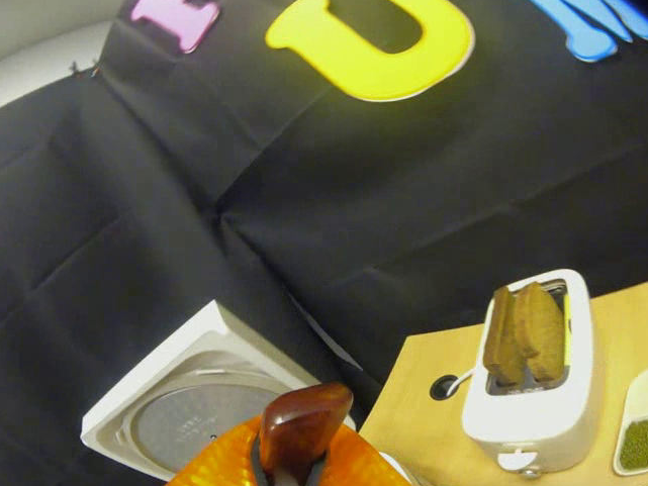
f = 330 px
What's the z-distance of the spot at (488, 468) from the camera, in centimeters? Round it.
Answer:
29 cm.
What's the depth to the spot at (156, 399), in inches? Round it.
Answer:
8 in.
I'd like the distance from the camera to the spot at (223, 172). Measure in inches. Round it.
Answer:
27 in.
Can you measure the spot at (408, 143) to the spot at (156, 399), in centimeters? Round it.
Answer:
53 cm.
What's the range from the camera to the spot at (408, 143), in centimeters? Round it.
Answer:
52 cm.
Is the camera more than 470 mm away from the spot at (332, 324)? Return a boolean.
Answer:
True
